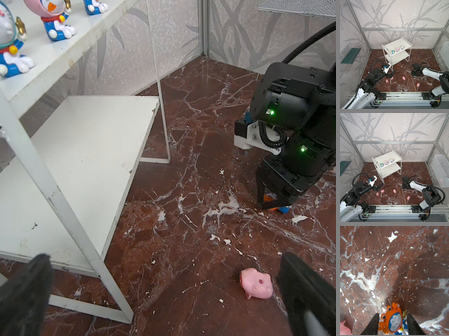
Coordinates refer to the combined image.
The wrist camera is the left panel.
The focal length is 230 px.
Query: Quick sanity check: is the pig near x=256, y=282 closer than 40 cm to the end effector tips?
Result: yes
